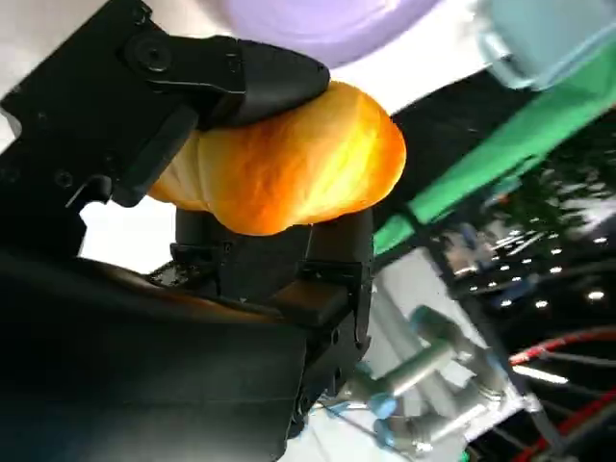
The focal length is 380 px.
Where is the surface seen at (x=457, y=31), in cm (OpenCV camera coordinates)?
(15.0, -20.4, 37.5)

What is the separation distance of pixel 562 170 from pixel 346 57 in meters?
3.760

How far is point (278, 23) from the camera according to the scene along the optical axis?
0.222 m

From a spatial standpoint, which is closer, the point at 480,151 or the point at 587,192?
the point at 480,151

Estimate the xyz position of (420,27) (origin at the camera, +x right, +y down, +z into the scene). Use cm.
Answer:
(9.9, -18.4, 33.2)

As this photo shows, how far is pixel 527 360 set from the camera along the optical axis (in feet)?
14.393

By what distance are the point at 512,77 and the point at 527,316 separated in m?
5.176

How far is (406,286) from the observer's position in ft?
5.675

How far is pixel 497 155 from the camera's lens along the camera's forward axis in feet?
2.556

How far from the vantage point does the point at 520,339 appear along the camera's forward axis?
466.5 cm

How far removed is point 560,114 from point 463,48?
0.502m

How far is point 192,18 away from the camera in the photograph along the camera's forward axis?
196mm

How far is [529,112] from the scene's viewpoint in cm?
77.6

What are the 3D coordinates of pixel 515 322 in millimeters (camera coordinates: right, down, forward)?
(2624, 1123, 4750)

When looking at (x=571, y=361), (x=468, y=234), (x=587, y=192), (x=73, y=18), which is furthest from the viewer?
(x=468, y=234)

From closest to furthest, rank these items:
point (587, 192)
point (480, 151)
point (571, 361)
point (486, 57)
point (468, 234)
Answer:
point (486, 57) → point (480, 151) → point (587, 192) → point (571, 361) → point (468, 234)

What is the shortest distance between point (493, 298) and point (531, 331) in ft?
1.880

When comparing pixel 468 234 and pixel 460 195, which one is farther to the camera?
pixel 468 234

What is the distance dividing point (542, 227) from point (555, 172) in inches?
20.06

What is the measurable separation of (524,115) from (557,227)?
3.186m

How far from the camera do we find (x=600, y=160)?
316.9cm

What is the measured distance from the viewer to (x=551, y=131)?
81.0 cm
